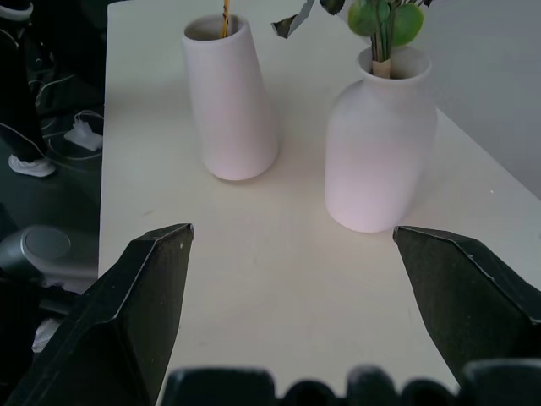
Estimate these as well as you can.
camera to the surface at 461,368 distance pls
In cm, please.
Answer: 7.2 centimeters
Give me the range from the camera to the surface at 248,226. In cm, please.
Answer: 31.2 centimeters
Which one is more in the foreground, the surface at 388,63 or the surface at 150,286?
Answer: the surface at 150,286
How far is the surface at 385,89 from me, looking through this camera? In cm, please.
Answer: 20.2 centimeters
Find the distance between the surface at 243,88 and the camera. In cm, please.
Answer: 27.9 centimeters
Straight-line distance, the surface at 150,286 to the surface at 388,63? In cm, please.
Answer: 21.0 centimeters
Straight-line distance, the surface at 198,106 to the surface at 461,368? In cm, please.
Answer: 27.0 centimeters
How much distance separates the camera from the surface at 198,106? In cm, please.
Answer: 29.2 centimeters
